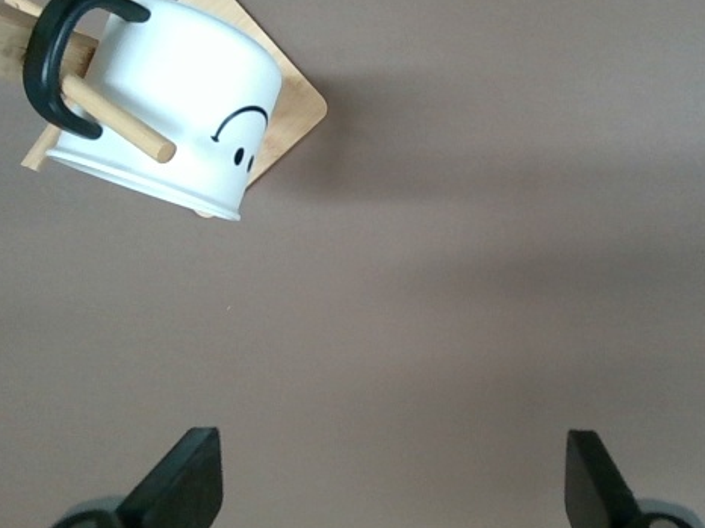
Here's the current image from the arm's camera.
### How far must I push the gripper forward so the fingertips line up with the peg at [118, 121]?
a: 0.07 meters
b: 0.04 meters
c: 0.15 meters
a: 0.07 meters

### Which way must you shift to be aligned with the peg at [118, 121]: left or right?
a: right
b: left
b: left

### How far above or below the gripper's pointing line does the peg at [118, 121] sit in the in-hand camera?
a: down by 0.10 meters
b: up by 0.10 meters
b: up by 0.10 meters

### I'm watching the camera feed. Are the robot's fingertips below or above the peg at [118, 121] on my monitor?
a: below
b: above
a: below

